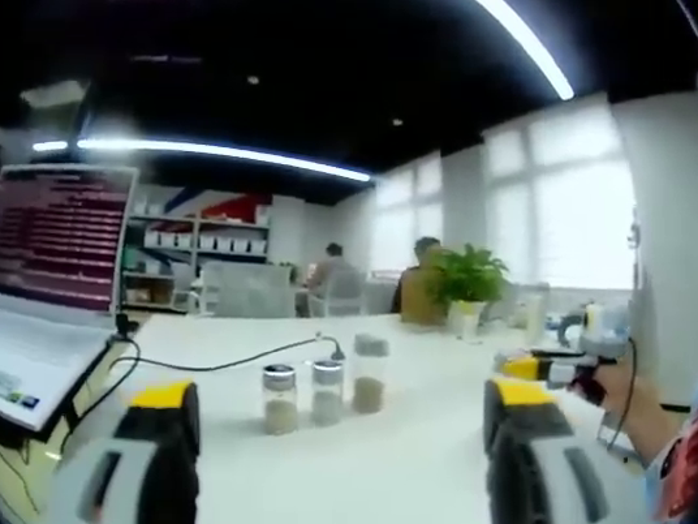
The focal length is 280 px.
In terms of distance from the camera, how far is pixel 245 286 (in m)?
1.603

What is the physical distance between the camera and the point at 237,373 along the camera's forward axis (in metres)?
0.511

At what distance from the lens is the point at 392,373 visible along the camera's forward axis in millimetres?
594

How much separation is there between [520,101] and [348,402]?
3.321 meters

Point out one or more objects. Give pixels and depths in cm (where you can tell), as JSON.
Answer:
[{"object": "open laptop", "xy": [31, 282]}, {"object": "black cable", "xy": [228, 364]}, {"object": "potted plant", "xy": [465, 282], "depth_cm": 104.8}]

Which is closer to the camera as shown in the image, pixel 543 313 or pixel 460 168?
pixel 543 313

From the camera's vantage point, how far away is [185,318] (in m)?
0.960

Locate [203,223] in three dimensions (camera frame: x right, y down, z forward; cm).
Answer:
(-273.9, -73.5, 459.1)

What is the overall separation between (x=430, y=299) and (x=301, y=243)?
15.209ft

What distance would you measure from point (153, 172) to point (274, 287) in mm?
4513

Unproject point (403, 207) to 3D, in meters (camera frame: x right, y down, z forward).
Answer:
(0.820, -0.819, 4.018)

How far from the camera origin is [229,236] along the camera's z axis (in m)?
4.799

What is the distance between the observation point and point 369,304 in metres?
2.234

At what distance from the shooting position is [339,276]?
9.319ft

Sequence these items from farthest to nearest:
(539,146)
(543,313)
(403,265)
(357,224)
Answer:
(357,224), (403,265), (539,146), (543,313)

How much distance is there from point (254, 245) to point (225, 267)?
3557 millimetres

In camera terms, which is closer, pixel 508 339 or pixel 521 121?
pixel 508 339

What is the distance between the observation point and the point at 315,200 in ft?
18.961
